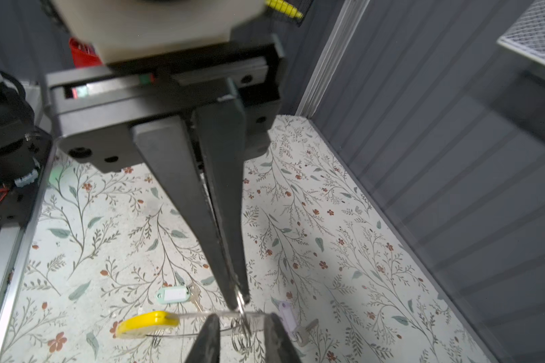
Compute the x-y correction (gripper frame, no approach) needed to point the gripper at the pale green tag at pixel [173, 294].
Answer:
Go 0.101 m left and 0.184 m down.
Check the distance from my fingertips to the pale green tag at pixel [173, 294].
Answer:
My estimate: 0.276 m.
